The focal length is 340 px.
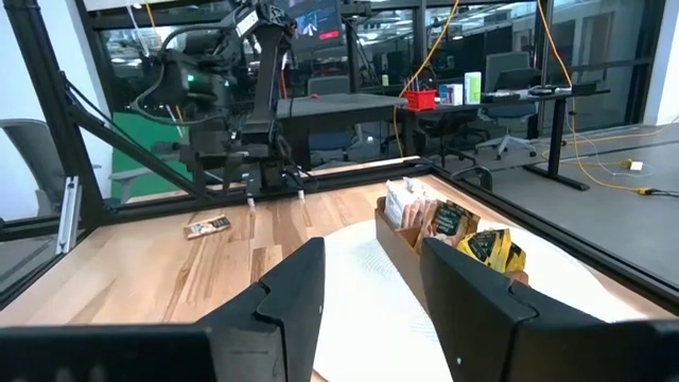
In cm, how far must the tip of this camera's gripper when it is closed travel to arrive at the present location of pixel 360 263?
36.6

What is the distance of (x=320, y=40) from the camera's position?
1125mm

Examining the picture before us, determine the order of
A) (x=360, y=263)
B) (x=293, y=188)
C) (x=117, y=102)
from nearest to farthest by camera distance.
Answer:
(x=360, y=263), (x=293, y=188), (x=117, y=102)

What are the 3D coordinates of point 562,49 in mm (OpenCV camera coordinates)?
(2259, -1490, 3565)

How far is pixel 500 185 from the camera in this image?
9.465 ft

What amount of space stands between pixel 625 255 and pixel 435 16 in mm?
2754

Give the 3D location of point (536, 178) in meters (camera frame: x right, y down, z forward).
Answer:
(1.636, -0.122, 2.953)

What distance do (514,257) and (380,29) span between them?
3571 millimetres

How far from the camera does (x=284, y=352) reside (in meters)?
0.061

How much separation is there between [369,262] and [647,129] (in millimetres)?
4689

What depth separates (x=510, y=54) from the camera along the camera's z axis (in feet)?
9.448

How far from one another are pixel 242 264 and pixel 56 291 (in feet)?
0.826

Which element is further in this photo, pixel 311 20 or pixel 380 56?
pixel 380 56

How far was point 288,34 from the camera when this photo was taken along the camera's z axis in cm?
65.7

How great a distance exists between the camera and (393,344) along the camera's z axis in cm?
32.6

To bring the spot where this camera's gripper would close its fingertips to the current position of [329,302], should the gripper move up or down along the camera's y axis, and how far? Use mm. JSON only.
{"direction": "down", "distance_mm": 106}

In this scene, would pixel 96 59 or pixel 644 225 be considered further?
pixel 96 59

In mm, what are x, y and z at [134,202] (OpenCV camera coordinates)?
(-461, 20, 755)

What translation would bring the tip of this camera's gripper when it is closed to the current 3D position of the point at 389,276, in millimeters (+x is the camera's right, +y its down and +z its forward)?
(45, 85, 322)

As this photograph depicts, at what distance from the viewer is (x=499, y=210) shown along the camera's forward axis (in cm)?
58.0

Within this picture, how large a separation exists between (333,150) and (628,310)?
3.094 m

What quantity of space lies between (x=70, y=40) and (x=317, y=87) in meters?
1.922

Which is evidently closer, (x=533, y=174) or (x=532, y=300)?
(x=532, y=300)

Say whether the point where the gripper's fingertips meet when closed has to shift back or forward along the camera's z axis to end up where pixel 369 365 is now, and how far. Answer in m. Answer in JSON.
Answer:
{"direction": "forward", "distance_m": 0.195}

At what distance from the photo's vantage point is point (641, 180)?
2619mm

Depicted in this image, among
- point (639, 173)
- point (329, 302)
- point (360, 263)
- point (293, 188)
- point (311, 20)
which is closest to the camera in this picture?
point (329, 302)

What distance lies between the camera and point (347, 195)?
723 millimetres
